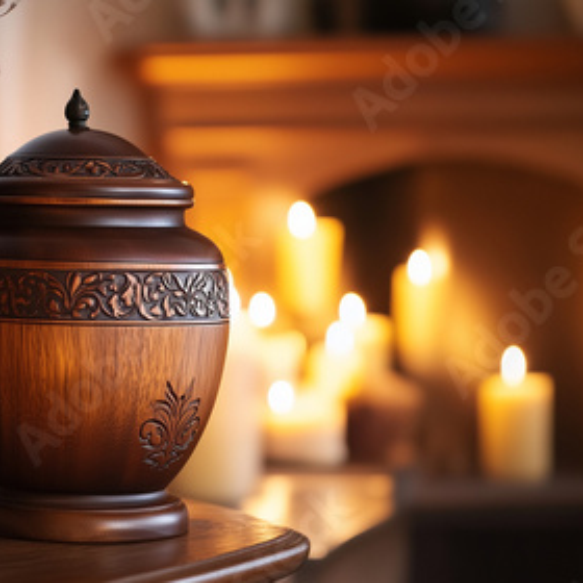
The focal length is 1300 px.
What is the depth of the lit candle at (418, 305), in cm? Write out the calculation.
Edge pixels: (419, 249), (414, 374)
Actual size ≈ 27.7 cm
Size in the image = √((419 - 414)² + (374 - 249)²) = 125 px
Depth = focal length · actual size / size in the image = 1300 · 27.7 / 125 = 288.1 cm
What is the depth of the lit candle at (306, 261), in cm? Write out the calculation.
Edge pixels: (308, 202), (302, 319)
Actual size ≈ 24.3 cm
Size in the image = √((308 - 302)² + (319 - 202)²) = 117 px
Depth = focal length · actual size / size in the image = 1300 · 24.3 / 117 = 270.0 cm
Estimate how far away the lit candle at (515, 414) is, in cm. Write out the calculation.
Edge pixels: (516, 345), (513, 480)
Actual size ≈ 25.1 cm
Size in the image = √((516 - 513)² + (480 - 345)²) = 135 px
Depth = focal length · actual size / size in the image = 1300 · 25.1 / 135 = 241.7 cm
